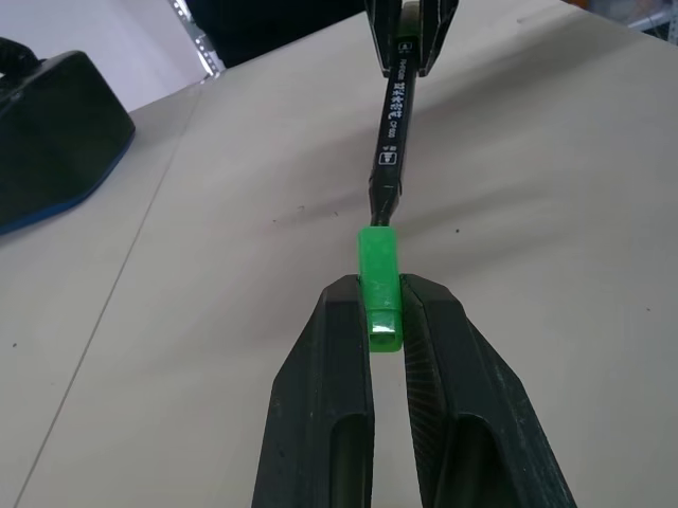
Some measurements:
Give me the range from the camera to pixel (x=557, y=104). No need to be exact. 245 mm
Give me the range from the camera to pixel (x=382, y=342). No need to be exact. 92 mm
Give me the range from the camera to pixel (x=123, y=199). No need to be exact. 396 mm
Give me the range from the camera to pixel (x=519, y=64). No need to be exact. 300 mm
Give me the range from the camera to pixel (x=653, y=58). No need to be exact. 243 mm
